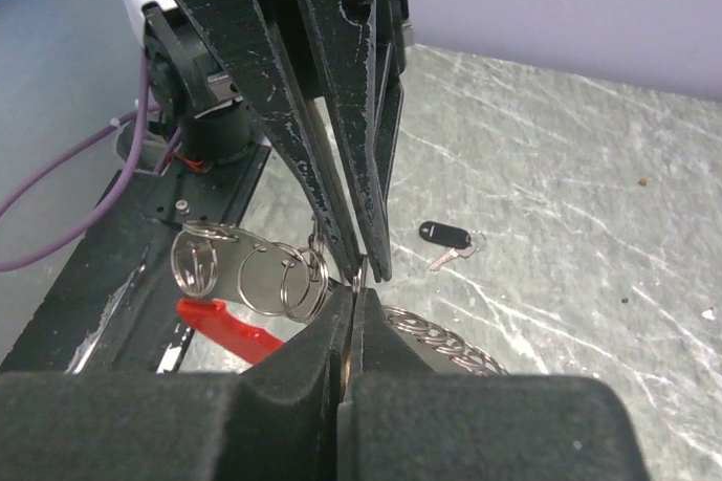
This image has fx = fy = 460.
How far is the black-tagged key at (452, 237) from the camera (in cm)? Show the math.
Actual size ~ 4.8 cm
Edge pixels: (420, 228), (470, 242)
Size in pixels = sqrt((470 - 420)**2 + (242 - 228)**2) = 52 px
Depth = focal length * actual size / size in pixels = 460 * 4.8 / 52 = 42.5 cm
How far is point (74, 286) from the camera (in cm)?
36.1
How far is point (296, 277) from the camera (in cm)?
15.2
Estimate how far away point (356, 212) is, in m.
0.136
